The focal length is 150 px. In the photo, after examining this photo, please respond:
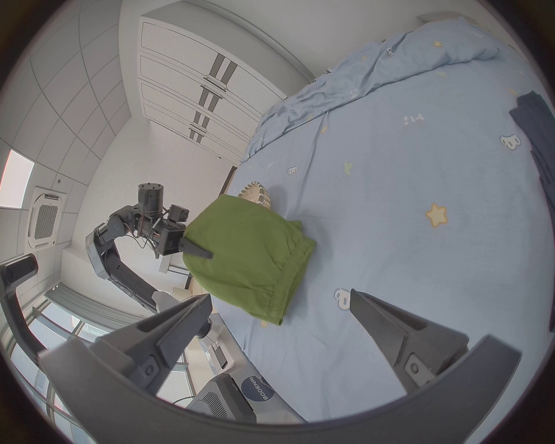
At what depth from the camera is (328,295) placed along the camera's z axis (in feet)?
0.838

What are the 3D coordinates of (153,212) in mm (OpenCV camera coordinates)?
(-268, -22, 267)

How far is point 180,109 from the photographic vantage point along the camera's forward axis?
131.7cm

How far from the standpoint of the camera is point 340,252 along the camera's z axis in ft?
0.897

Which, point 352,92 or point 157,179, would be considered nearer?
point 352,92

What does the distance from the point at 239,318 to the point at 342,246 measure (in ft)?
1.282

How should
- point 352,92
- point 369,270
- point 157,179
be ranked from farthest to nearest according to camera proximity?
point 157,179 > point 352,92 > point 369,270

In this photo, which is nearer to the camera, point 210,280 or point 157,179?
point 210,280

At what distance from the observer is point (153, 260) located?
254.6 centimetres

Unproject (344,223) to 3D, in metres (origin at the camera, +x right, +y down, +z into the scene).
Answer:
(0.137, 0.003, 0.290)

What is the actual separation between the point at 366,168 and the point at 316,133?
0.307m

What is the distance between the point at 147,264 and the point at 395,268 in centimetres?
377.7

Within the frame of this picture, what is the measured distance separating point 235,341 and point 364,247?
478 millimetres

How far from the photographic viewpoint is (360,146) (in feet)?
1.064

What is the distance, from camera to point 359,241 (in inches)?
9.88

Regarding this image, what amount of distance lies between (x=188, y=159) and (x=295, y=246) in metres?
3.343

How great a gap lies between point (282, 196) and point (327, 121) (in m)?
0.335

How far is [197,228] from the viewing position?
0.928ft

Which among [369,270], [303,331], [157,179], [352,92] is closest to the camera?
[369,270]

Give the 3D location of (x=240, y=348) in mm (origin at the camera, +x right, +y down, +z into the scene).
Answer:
(-112, 387, 369)

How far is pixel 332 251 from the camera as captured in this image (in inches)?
11.33

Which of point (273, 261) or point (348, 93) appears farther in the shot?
point (348, 93)

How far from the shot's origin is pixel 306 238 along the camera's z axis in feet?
1.018
